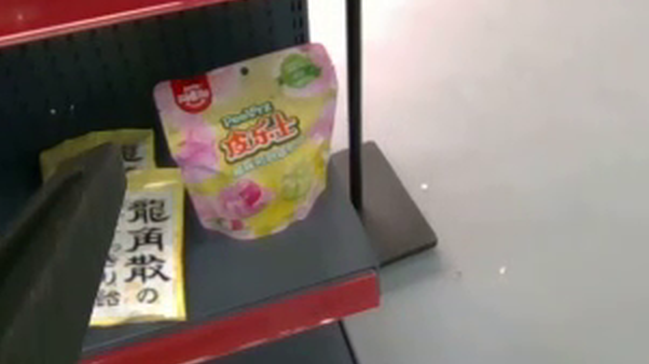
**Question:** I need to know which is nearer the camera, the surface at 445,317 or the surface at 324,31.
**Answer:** The surface at 445,317.

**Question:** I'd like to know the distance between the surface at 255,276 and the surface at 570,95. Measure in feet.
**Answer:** 4.1 ft.

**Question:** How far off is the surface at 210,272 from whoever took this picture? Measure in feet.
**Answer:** 2.5 ft.

